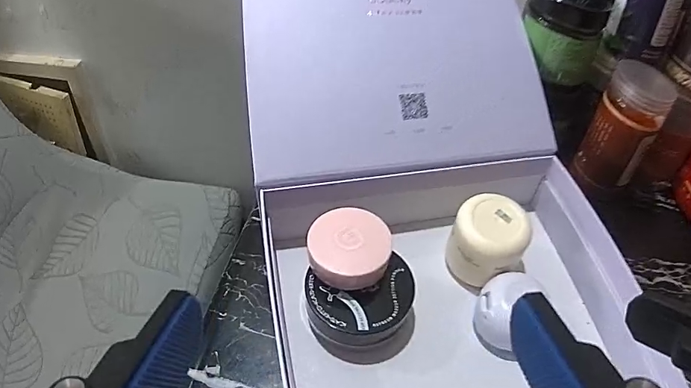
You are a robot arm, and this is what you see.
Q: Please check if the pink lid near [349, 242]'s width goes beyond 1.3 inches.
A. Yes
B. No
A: A. Yes
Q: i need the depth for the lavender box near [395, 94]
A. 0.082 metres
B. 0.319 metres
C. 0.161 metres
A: B. 0.319 metres
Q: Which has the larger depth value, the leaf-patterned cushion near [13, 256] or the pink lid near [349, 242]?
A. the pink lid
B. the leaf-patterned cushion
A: B. the leaf-patterned cushion
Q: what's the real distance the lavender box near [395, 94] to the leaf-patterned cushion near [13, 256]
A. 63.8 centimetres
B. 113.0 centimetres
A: A. 63.8 centimetres
